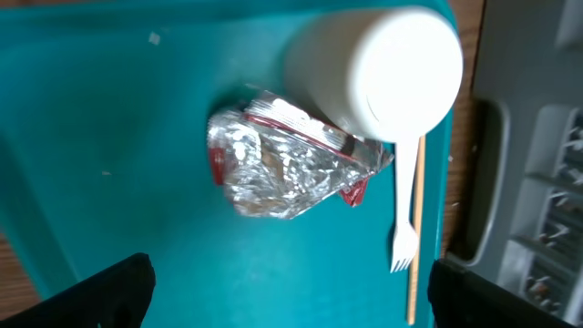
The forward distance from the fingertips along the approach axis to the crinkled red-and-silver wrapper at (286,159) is 8.4 cm.
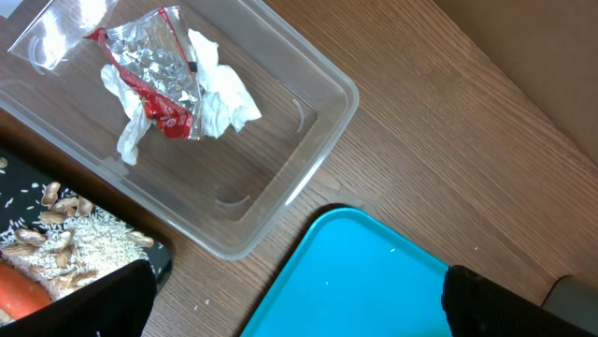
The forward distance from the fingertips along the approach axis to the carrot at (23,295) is 13.1 cm.
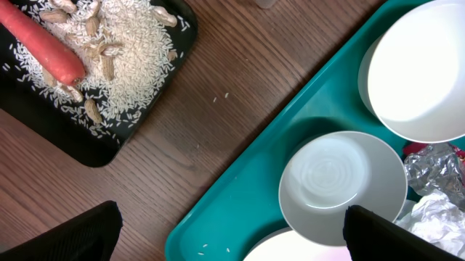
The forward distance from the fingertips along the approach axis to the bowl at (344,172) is 14.5 cm.
